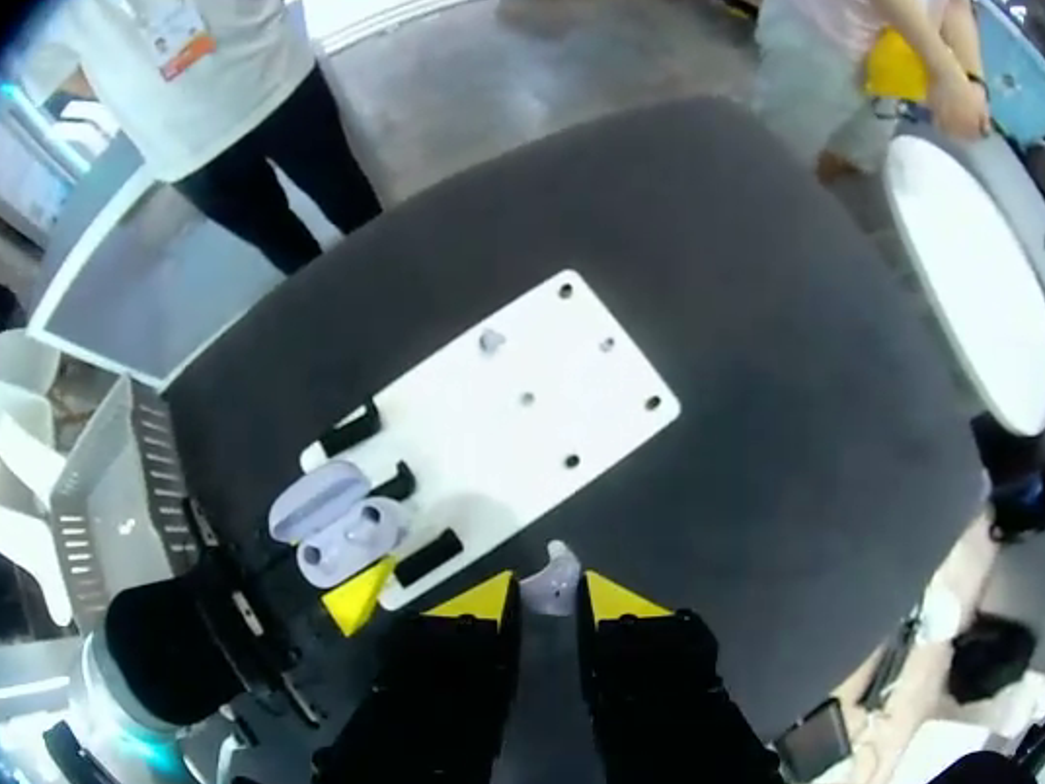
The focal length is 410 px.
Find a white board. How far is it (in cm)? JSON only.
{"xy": [544, 392], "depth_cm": 32.8}
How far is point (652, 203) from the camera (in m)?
0.368
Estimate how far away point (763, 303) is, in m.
0.353
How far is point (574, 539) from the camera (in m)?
0.316
